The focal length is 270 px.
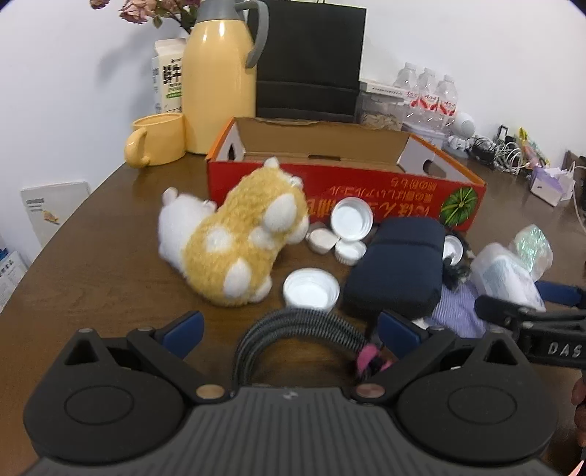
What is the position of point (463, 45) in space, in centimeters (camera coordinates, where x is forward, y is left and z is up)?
(51.7, -49.8, 57.8)

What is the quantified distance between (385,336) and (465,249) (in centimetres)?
19.6

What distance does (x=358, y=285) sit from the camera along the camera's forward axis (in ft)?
0.639

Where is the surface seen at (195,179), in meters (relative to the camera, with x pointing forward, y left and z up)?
(0.381, 0.144, 0.097)

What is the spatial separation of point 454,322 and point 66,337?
29.5cm

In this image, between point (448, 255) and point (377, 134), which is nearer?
point (448, 255)

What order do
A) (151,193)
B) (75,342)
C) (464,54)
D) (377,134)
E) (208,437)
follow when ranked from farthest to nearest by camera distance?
1. (464,54)
2. (377,134)
3. (151,193)
4. (75,342)
5. (208,437)

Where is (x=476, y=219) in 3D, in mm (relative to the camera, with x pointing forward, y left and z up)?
(356, -286, 40)

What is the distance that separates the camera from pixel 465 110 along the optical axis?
645 millimetres

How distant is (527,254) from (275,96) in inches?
21.60

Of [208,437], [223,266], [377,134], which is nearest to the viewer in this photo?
[208,437]

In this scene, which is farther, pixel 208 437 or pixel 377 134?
pixel 377 134

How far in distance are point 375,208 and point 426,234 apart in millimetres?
71

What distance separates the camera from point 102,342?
0.073m

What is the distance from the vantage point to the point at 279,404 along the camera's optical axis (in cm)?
5.5

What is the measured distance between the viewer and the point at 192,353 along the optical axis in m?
0.167

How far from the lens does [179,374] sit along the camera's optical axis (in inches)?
2.60

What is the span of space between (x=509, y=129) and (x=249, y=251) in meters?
1.012

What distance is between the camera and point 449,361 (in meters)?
0.081

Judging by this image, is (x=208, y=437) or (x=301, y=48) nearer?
(x=208, y=437)

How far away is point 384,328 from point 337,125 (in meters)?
0.400

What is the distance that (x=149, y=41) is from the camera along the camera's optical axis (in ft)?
1.627

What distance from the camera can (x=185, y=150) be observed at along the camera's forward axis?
17.95 inches
